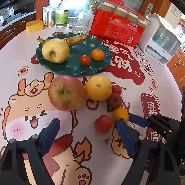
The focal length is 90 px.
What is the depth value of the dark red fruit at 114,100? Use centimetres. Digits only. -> 17.5
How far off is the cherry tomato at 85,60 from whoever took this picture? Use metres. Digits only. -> 0.219
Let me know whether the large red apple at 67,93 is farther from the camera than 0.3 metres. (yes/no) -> No.
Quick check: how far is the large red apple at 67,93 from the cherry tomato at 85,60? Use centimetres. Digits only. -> 12.8
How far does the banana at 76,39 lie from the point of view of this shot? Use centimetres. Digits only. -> 23.9
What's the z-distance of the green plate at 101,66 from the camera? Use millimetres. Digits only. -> 226
